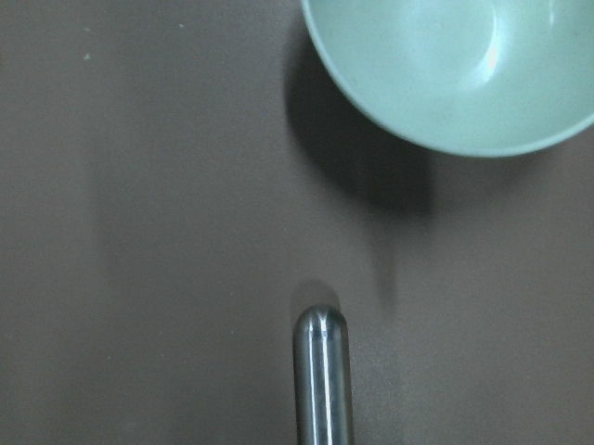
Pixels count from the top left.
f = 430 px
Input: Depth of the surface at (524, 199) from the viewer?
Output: Around 19.9 cm.
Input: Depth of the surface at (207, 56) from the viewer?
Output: Around 19.1 cm.
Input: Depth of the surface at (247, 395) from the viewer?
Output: Around 20.3 cm.
